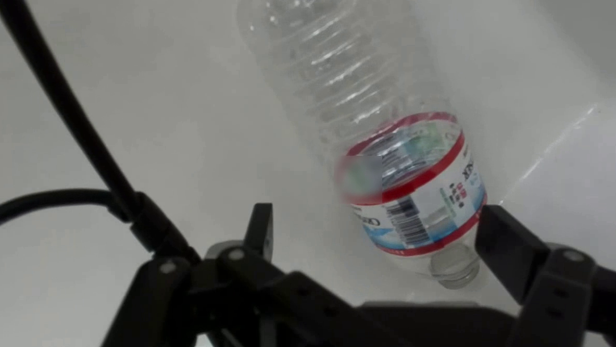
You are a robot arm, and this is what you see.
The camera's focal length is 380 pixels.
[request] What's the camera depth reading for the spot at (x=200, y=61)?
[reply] around 19.1 centimetres
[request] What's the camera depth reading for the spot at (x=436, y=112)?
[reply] around 20.4 centimetres
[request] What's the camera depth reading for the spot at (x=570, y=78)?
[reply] around 23.6 centimetres
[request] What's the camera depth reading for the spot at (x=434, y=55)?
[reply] around 21.4 centimetres
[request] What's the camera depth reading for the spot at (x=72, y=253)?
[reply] around 21.1 centimetres
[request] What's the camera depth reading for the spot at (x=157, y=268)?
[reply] around 10.5 centimetres
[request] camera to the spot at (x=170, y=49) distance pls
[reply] around 18.6 centimetres
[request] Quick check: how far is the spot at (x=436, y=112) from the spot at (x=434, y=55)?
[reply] around 3.5 centimetres
